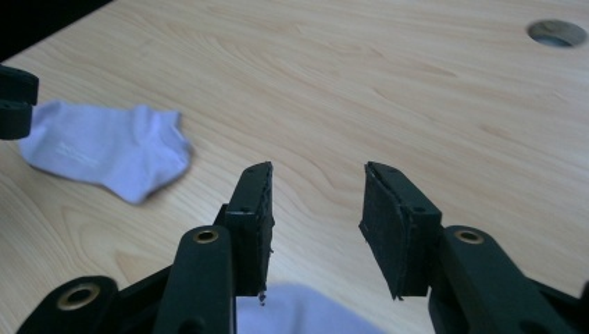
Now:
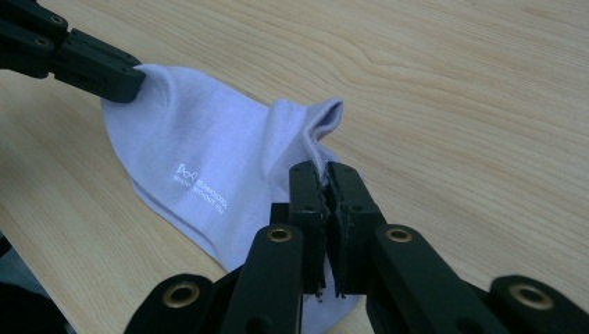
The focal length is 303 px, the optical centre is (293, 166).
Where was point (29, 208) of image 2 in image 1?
out of view
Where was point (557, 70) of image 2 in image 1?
[518, 198]
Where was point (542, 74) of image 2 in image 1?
[504, 203]
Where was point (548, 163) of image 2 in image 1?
hidden
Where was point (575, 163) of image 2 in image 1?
hidden
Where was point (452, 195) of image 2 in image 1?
out of view
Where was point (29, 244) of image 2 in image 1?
out of view
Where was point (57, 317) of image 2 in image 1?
out of view
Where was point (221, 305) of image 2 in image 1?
on the gripper
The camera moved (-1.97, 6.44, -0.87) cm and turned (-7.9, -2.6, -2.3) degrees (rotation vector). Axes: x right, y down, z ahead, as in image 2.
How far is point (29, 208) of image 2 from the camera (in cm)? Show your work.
In image 1: out of view, so can't triangulate
Estimated depth ~ 20.3 cm
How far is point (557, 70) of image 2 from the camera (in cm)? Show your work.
In image 1: (518, 198)
Lens distortion: small
Without the rotation = (518, 198) rotated by (7.9, 2.6, 2.3) degrees = (538, 166)
Disparity in y = 166 - 70 = 96 px
Pixels from centre = 166 - 166 = 0 px
Depth = (focal length * move down - pixels from centre * move ahead) / disparity = (303 * 6.44 - 0 * (-0.87)) / 96 = (1951.32 - 0) / 96 = 1951.32 / 96 = 20.3 cm
